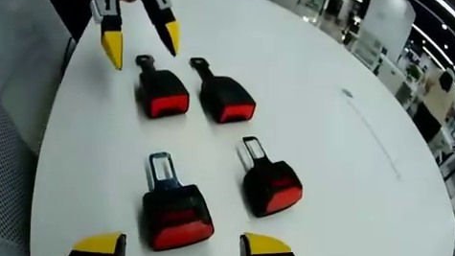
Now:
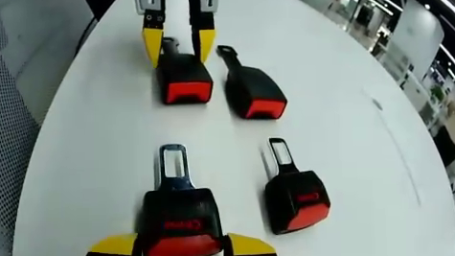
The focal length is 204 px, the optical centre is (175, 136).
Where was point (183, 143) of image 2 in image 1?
[168, 150]
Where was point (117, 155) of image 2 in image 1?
[113, 166]
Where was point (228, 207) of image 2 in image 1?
[213, 199]
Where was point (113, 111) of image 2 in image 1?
[104, 128]
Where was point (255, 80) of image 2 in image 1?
[226, 87]
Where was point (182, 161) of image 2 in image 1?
[169, 165]
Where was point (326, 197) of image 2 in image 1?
[297, 181]
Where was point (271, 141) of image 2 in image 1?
[245, 140]
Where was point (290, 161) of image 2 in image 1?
[263, 155]
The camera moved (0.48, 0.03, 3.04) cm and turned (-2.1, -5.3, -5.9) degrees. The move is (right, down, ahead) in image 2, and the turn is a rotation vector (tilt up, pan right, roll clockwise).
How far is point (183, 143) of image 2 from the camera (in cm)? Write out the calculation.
Match in image 1: (168, 150)
Lens distortion: small
Without the rotation = (168, 150) rotated by (2.1, 5.3, 5.9) degrees = (186, 143)
Disparity in x = 186 - 183 = 3 px, too small to triangulate
Estimated depth: about 18.8 cm
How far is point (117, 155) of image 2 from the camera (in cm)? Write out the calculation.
Match in image 1: (113, 166)
Lens distortion: small
Without the rotation = (113, 166) rotated by (2.1, 5.3, 5.9) degrees = (131, 152)
Disparity in x = 131 - 117 = 14 px
Pixels from centre = 131 - 175 = -44 px
Depth = (focal length * move right - pixels from centre * move ahead) / disparity = (204 * 0.48 - (-44) * 3.04) / 14 = (97.92 - (-133.76)) / 14 = 231.68 / 14 = 16.5 cm
